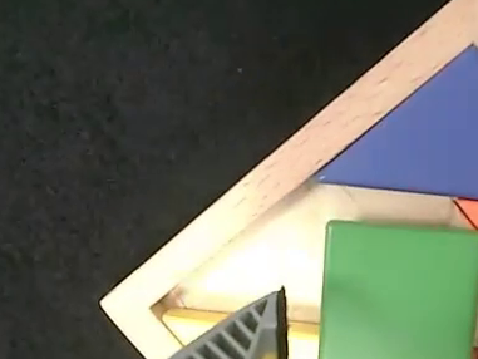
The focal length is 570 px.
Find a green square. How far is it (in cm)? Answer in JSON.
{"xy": [404, 300], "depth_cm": 12.9}
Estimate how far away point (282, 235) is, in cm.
14.4
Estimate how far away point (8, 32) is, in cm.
14.3
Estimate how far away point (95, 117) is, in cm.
14.5
